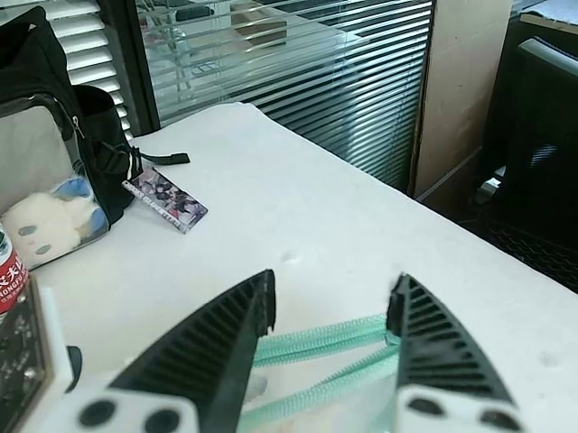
How far is the plush toy @ (45, 226) from where the picture was taken?
=> about 42.2 cm
What's the z-distance of the card @ (167, 193) from the camera?
=> about 51.8 cm
Is the camera closer to the black bag @ (100, 135) than to the spot at (316, 49)? Answer yes or no.
=> yes
Can you tell if the teal zipper strips @ (325, 346) is more than 10 cm away from the camera? Answer yes or no.
=> yes
